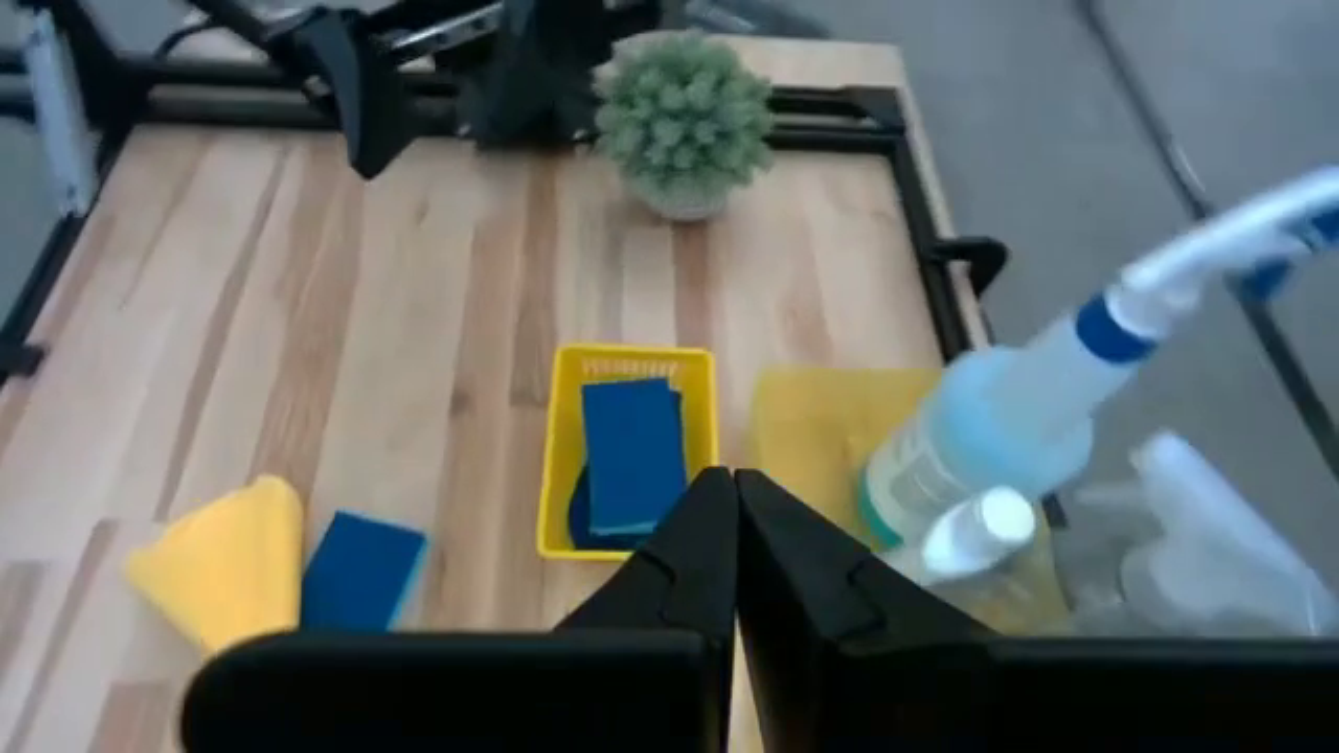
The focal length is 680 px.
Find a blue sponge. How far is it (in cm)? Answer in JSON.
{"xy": [365, 565], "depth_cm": 44.3}
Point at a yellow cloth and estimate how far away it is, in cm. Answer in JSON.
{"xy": [216, 574], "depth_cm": 42.5}
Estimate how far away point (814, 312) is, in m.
0.594
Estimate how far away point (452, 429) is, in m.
0.512
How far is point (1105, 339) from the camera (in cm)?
29.9
